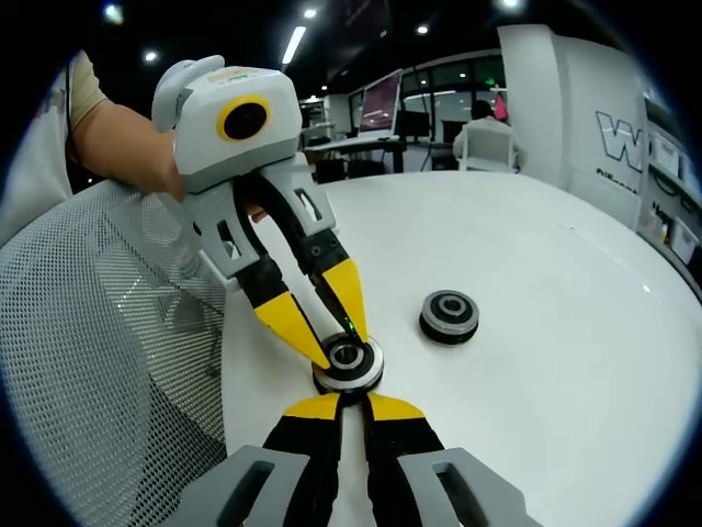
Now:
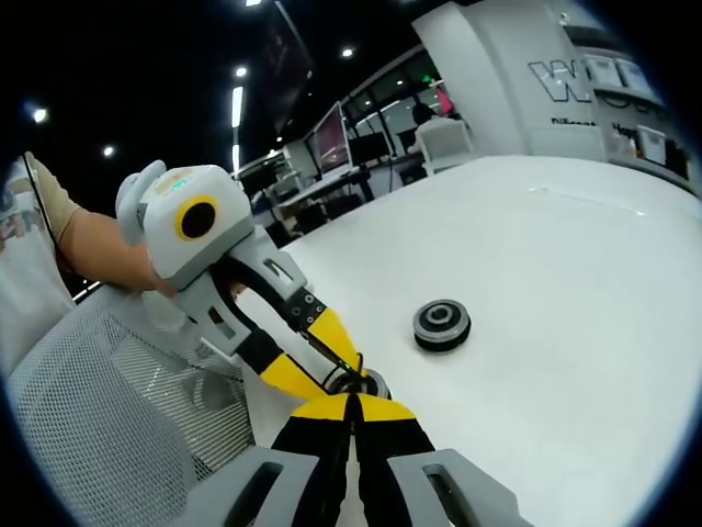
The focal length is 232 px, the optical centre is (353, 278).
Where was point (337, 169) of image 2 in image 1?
[376, 132]
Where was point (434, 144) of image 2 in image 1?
[477, 143]
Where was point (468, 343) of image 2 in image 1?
[472, 342]
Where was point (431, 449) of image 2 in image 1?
[440, 448]
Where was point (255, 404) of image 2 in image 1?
[230, 340]
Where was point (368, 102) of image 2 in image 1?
[424, 82]
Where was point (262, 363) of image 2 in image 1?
[261, 297]
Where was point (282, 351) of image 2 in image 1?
[287, 289]
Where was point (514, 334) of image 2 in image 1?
[515, 351]
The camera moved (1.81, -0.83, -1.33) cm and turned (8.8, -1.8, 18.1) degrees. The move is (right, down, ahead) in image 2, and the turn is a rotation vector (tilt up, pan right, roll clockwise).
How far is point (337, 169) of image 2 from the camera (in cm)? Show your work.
Same point in image 1: (376, 132)
Lens distortion: too large to triangulate
Depth ≈ 77.0 cm
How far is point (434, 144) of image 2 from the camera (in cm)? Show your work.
Same point in image 1: (477, 143)
Lens distortion: too large to triangulate
Depth ≈ 161.5 cm
